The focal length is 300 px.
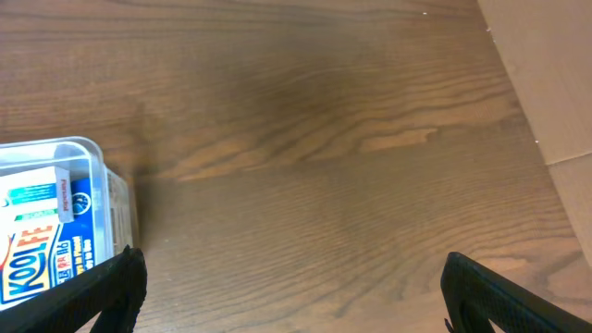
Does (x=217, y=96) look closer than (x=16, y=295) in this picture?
No

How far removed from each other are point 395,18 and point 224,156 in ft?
1.108

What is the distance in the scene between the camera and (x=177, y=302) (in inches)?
12.17

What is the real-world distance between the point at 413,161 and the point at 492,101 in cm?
17.5

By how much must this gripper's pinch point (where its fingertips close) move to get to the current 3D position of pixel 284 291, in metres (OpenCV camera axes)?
(-0.009, 0.105, 0.235)

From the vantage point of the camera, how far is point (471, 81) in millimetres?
452

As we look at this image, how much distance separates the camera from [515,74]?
0.457m

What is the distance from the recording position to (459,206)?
15.47 inches

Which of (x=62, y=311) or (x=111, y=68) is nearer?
(x=62, y=311)

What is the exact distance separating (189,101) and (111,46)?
0.120 meters

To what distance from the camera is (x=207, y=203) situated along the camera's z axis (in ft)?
1.116

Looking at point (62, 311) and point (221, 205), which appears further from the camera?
point (221, 205)

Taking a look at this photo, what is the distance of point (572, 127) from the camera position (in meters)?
0.401

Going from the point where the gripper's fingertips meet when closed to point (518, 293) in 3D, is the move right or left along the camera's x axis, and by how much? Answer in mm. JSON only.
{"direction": "right", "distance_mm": 51}

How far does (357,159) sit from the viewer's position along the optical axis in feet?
1.266

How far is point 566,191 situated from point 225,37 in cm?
51.8

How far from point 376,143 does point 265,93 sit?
15.9cm

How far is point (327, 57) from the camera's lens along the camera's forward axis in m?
0.419

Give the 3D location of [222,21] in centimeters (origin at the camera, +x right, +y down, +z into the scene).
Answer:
(-9.6, -19.5, 40.5)

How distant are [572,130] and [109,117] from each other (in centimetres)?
59.2

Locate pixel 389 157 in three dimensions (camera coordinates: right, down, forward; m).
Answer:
(0.127, -0.010, 0.394)

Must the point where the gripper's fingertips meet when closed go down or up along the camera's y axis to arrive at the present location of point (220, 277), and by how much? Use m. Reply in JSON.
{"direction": "down", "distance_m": 0.087}

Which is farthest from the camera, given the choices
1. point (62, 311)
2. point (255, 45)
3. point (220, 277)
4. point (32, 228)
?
point (255, 45)

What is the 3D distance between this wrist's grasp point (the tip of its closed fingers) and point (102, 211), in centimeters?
21.7

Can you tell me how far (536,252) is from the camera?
395mm

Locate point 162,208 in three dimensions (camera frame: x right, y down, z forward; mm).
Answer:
(-145, 48, 331)

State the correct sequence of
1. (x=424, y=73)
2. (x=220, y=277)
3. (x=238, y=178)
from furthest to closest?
(x=424, y=73) > (x=238, y=178) > (x=220, y=277)
